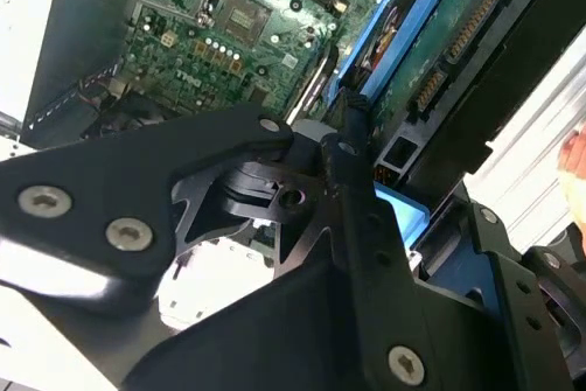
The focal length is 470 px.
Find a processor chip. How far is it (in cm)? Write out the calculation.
Position in the image: (243, 18)
Endpoints: (223, 8), (261, 28)
Size in the image = √((261 − 223)² + (28 − 8)²) = 43 px
Real size ≈ 3.9 cm
Distance = focal length × real size / size in the image = 470 × 3.9 / 43 = 42.6 cm
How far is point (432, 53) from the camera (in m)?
0.122
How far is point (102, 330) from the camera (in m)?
0.062
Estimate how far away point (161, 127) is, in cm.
8.9
